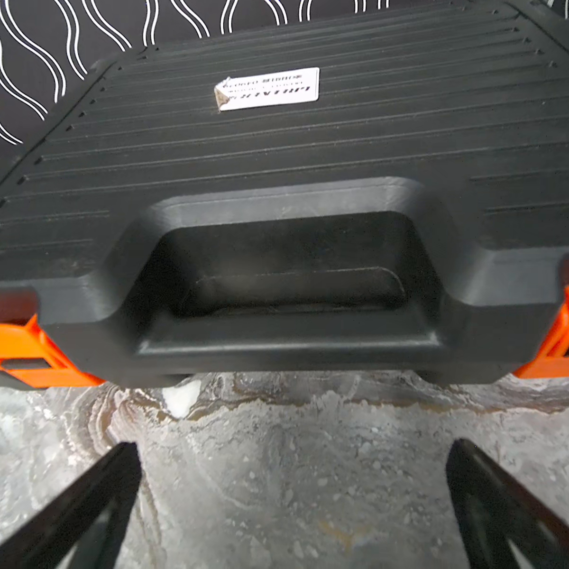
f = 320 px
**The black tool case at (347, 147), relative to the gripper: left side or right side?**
Right

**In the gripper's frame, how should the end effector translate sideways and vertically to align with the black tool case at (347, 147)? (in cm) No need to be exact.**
2 cm to the right, 7 cm up

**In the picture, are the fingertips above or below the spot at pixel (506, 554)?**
Above

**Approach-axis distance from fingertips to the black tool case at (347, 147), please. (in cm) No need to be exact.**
9 cm

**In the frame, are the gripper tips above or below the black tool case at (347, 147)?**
Below

